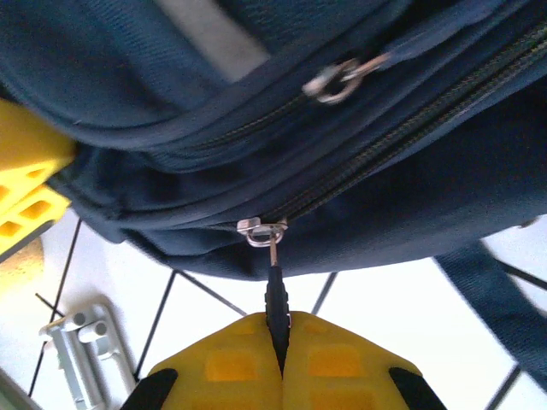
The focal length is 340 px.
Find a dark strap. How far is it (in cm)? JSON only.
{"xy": [473, 271], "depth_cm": 16.6}
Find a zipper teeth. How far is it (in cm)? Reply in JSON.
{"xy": [343, 178], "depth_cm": 10.1}
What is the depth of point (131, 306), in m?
0.258
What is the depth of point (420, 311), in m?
0.179
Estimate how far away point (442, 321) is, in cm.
17.5
